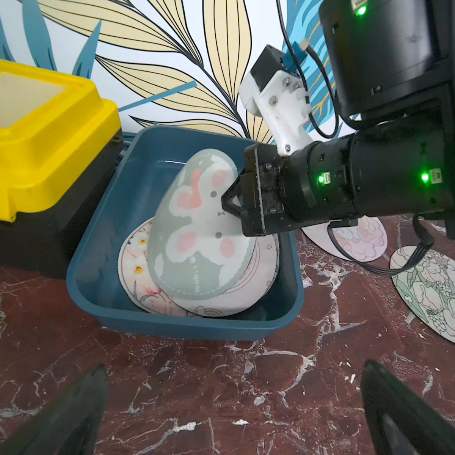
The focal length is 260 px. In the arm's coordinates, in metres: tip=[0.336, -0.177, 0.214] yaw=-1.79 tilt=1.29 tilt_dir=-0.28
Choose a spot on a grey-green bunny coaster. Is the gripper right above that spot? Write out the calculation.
Grey-green bunny coaster: at (201, 236)
Going straight down, the gripper lands at: (187, 454)
Offset right in the picture: about -0.013 m (measured in the arm's xy plane; from this camera angle, the point appears right of the landing spot)
Offset up in the picture: about 0.176 m
Picture right, in the arm's axes = (cos(yaw), sin(yaw)) = (cos(-1.79), sin(-1.79)) = (-0.217, -0.976)
Picture up, in the arm's axes = (-sin(yaw), cos(yaw)) = (0.976, -0.217)
Move = offset right * picture right + offset up * picture up = -0.013 * (-0.217, -0.976) + 0.176 * (0.976, -0.217) = (0.175, -0.026) m
Goal = tip + move = (0.336, -0.177) + (0.175, -0.026) = (0.511, -0.203) m
Distance to move = sqrt(0.175^2 + (-0.026)^2) = 0.177 m
Lined up (within 0.02 m)? 0.177 >= 0.02, so no
